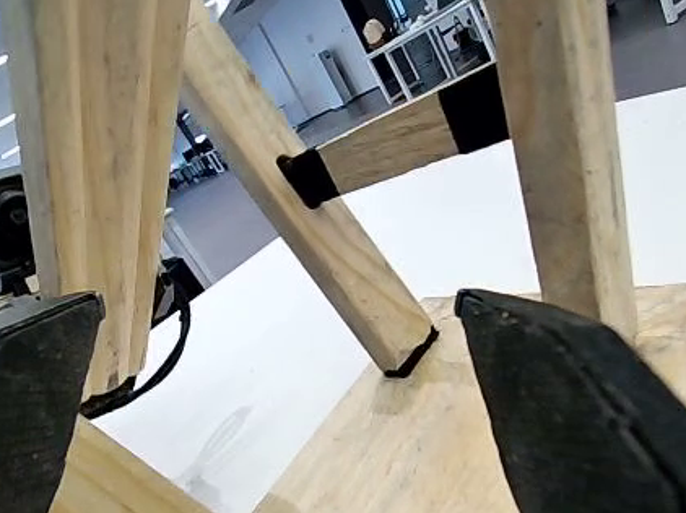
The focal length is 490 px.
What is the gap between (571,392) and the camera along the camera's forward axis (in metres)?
0.067

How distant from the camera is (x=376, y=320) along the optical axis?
0.770ft

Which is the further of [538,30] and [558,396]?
[538,30]

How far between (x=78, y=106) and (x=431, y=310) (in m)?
0.218

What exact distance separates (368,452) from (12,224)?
18.7cm

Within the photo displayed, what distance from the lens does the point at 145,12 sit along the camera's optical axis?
107 millimetres

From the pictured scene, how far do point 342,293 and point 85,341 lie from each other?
15.2cm

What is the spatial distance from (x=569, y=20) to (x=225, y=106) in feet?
0.442

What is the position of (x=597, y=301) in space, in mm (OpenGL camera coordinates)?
(63, -11, -133)

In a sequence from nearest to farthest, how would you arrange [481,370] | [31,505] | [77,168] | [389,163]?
[31,505] → [481,370] → [77,168] → [389,163]

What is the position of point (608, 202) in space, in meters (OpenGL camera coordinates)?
(0.061, 0.012, -0.124)

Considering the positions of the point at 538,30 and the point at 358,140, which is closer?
the point at 538,30

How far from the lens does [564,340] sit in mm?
70

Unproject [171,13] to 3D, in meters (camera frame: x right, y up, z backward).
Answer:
(-0.040, 0.056, -0.113)

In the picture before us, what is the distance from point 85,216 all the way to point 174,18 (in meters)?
0.055

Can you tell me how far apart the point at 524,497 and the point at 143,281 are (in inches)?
4.99

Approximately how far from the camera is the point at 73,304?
86mm

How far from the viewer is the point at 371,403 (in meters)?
0.243

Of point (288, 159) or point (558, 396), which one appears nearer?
point (558, 396)

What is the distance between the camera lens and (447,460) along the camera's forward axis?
0.189 m

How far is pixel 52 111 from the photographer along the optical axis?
0.108 m

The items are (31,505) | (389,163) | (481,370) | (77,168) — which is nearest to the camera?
(31,505)

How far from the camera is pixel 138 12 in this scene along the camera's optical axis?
0.348ft
